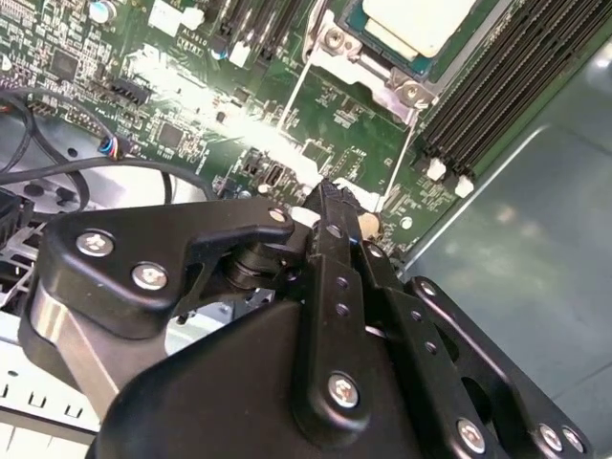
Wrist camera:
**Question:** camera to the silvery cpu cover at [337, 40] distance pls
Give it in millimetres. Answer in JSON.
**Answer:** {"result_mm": 174}

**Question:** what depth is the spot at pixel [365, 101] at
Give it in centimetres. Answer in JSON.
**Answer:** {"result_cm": 19.7}

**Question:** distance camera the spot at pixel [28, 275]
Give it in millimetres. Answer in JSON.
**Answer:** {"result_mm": 194}

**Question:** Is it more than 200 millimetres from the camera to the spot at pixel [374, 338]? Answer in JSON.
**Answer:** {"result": false}

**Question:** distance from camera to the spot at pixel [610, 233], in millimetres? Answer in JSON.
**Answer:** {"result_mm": 213}

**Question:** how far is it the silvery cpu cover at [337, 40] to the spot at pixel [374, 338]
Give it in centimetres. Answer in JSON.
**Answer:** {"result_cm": 14.0}

